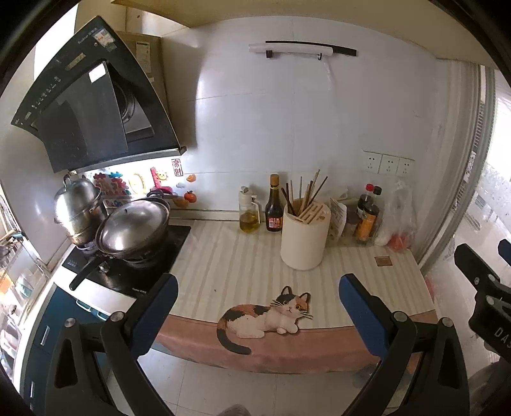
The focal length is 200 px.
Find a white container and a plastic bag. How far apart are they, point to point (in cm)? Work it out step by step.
White container: pixel (302, 247), depth ~ 57.0 cm
Plastic bag: pixel (398, 230), depth ~ 62.4 cm
Gap across the image ~ 42.0 cm
Depth gap = 62.4 - 57.0 = 5.4 cm
Straight-line distance = sqrt(gap across the image**2 + depth gap**2) = sqrt(42.0**2 + 5.4**2) = 42.3 cm
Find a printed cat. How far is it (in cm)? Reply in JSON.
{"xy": [249, 321], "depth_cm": 49.7}
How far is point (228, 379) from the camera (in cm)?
87.3
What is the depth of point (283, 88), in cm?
51.9
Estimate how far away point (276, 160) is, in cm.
68.5
